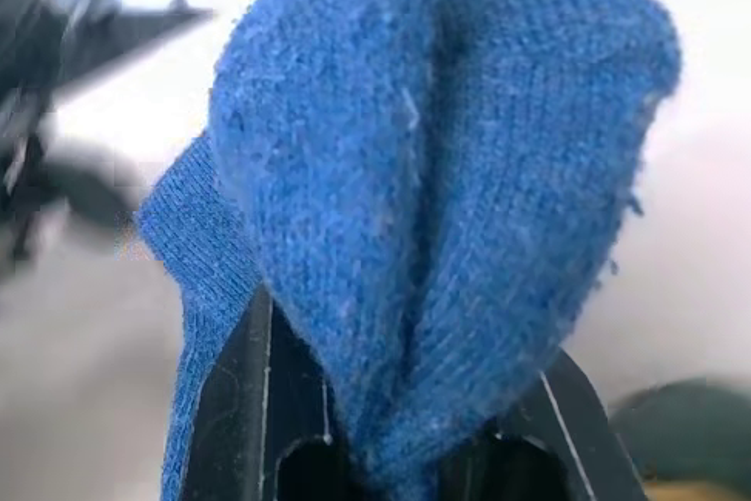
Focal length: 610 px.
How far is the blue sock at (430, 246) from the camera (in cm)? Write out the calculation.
Actual size: about 4.4 cm
Endpoints: (208, 132), (573, 320)
Size in the image = sqrt((573 - 208)^2 + (320 - 132)^2) = 411 px
Depth = focal length * actual size / size in the image = 610 * 4.4 / 411 = 6.5 cm
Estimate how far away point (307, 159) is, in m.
0.062
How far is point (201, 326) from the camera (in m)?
0.110
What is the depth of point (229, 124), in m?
0.068
